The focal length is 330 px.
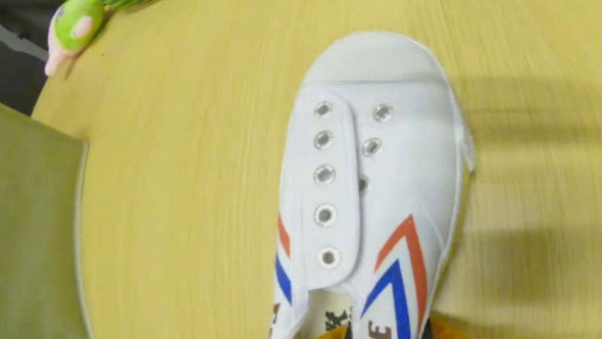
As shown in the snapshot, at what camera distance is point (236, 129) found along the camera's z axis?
0.230m

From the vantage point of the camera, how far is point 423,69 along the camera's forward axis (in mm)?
136

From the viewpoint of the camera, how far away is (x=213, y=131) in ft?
0.790

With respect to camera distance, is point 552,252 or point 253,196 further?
point 253,196

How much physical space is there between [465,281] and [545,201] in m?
0.061

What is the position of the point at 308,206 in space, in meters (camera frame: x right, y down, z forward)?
(0.003, 0.017, 0.133)

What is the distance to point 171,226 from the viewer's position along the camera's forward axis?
0.230 metres

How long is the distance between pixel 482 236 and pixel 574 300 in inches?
2.50

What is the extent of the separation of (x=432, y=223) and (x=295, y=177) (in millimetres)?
61

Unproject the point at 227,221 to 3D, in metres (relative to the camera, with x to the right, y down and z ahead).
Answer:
(-0.049, 0.036, 0.207)

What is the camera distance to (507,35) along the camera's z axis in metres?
0.166

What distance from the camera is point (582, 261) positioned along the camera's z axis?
0.108m

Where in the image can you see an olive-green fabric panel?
(19, 234)

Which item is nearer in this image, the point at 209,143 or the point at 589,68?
the point at 589,68

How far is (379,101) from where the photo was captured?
0.447 ft

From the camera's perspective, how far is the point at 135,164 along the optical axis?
0.279 metres

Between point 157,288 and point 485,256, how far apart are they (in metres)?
0.226

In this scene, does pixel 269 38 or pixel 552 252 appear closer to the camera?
pixel 552 252
